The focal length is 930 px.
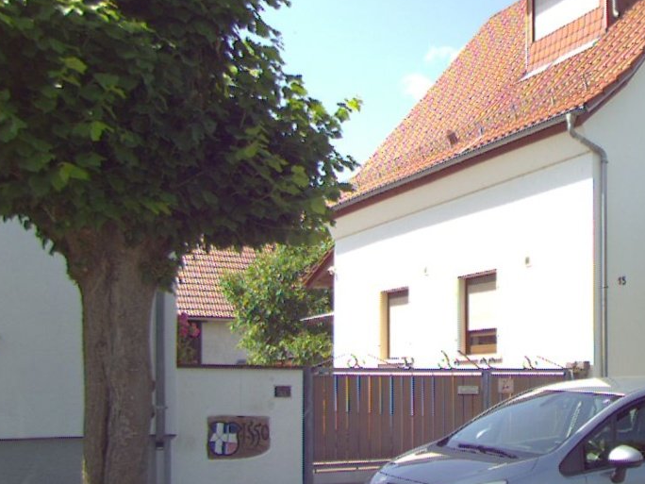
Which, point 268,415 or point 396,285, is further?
point 396,285

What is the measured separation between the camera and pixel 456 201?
16.2m

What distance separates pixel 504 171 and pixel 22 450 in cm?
856

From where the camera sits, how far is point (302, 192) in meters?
6.71

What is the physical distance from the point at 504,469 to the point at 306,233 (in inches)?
83.0

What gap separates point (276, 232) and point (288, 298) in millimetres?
23301

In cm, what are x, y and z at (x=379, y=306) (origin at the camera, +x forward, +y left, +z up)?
(1891, -119, -125)

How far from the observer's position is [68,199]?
6.27 meters

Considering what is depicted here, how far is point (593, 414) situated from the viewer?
6.37 m

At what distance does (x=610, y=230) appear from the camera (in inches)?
516

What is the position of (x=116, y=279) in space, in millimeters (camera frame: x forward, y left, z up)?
(6590, 1397, -261)

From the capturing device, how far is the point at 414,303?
56.8 feet

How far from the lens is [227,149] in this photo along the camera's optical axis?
254 inches

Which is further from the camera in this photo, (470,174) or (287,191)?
(470,174)

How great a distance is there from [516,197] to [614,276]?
216cm

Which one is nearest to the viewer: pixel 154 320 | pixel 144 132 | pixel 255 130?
pixel 144 132

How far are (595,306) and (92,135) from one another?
8.31m

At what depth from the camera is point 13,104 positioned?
608 cm

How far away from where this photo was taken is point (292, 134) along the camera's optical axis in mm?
7322

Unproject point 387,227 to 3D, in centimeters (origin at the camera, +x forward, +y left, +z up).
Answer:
(1853, -131, 26)

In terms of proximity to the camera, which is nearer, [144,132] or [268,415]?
[144,132]

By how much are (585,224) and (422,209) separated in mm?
4555

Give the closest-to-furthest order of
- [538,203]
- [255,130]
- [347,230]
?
[255,130]
[538,203]
[347,230]
